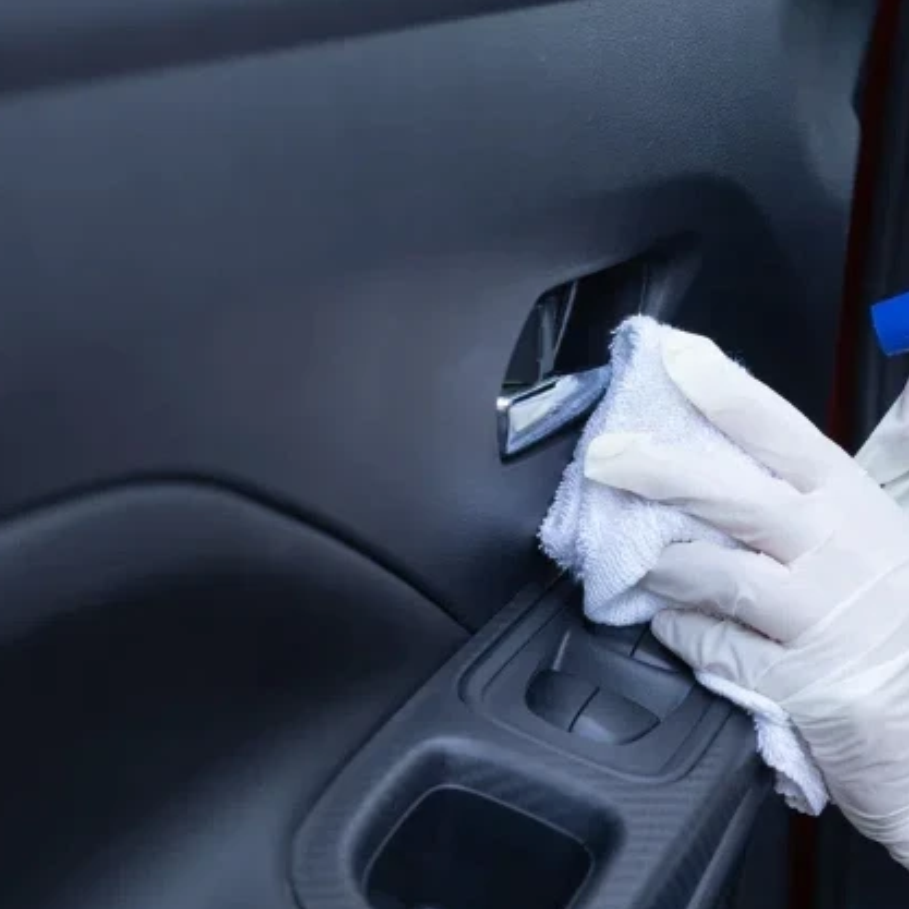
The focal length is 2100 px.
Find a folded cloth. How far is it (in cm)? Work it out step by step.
Pixel: (648, 530)
Opposite edges: (613, 334), (809, 814)
Apparent size = √((809 - 613)² + (814 - 334)²) = 518 px
Actual size ≈ 16.7 cm
Depth = focal length × actual size / apparent size = 2100 × 16.7 / 518 = 67.7 cm
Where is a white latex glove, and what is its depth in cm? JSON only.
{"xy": [846, 637], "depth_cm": 67.2}
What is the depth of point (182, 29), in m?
0.571
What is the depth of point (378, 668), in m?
0.663
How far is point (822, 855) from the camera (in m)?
0.926
